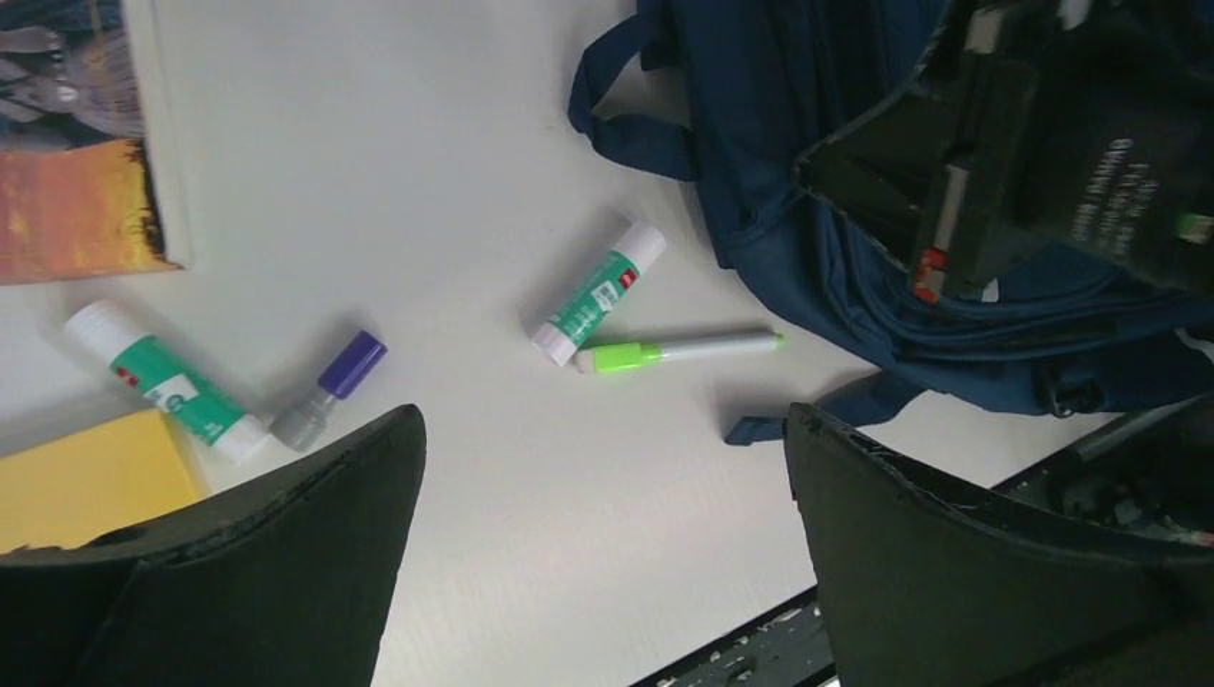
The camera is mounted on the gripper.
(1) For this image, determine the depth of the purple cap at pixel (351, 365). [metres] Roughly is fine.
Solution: About 0.26 metres
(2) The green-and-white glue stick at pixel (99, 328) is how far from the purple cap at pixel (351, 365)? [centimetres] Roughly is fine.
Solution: About 9 centimetres
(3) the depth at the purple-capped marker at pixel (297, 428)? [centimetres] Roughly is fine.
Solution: About 26 centimetres
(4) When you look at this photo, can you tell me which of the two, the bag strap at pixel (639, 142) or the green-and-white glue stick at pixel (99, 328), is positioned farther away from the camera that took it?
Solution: The bag strap
